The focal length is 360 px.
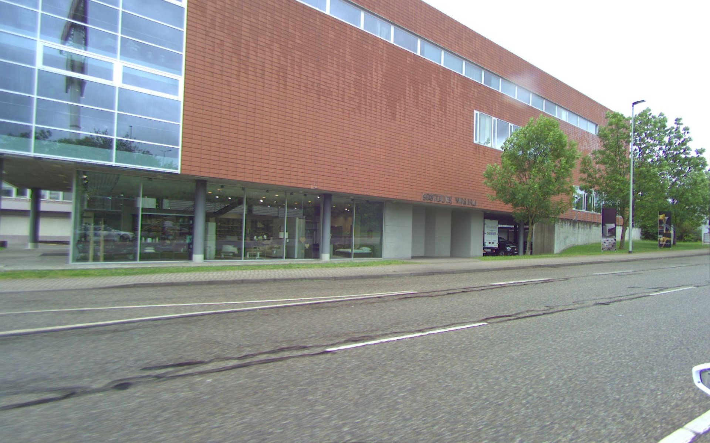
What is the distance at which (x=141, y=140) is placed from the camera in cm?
1566

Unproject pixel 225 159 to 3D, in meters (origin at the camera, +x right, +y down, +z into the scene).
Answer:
(-6.42, -3.02, 17.72)

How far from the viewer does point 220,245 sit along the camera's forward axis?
21505mm

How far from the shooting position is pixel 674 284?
10538 mm

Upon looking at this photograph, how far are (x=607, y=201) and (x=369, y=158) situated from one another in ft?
70.3

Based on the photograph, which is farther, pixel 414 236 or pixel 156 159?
pixel 414 236

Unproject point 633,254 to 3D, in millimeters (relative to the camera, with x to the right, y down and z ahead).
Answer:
(17000, 1779, 22473)

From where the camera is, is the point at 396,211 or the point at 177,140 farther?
the point at 396,211

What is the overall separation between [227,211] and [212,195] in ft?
8.07

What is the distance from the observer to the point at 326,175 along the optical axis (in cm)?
2110

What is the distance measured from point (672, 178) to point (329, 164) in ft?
93.6

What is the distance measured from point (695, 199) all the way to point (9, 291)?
44.2m

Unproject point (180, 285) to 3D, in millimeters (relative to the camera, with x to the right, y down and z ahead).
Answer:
(-4997, 1655, 10271)

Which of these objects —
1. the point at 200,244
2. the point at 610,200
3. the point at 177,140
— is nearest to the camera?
the point at 177,140

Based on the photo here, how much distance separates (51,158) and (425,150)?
20.8m

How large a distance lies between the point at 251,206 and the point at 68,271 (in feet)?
70.2

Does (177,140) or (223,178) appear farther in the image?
(223,178)

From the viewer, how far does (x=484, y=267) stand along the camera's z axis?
606 inches

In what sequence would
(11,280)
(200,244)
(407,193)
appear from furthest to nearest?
1. (407,193)
2. (200,244)
3. (11,280)

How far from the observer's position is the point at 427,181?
26.1 meters

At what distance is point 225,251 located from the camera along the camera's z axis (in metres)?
21.3

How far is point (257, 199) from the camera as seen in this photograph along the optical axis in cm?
3160

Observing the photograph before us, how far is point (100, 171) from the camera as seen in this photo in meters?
16.4
